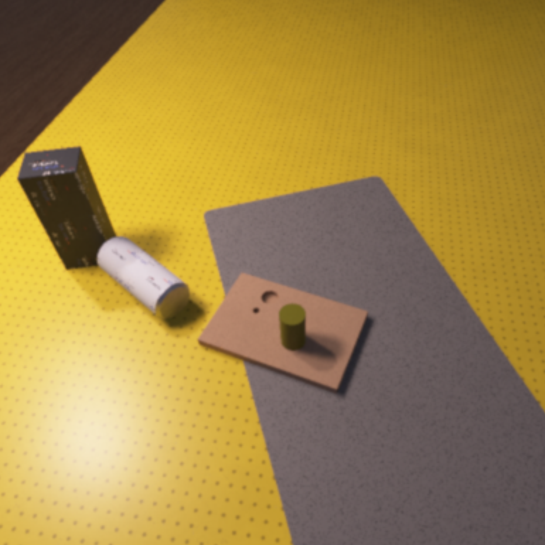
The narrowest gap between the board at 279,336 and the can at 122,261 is 1.6 inches.
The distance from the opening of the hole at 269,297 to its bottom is 0.3 inches.
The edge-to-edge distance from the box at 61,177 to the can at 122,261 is 0.3 inches.
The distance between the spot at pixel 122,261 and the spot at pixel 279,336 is 8.9 inches.
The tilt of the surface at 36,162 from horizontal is 0°.
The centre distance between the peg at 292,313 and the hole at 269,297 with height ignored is 2.9 inches.
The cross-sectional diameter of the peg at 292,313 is 1.2 inches.
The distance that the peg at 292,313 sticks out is 2.0 inches.
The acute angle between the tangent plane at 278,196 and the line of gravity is 86°.
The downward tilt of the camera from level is 48°.
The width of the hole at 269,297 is 0.9 inches.
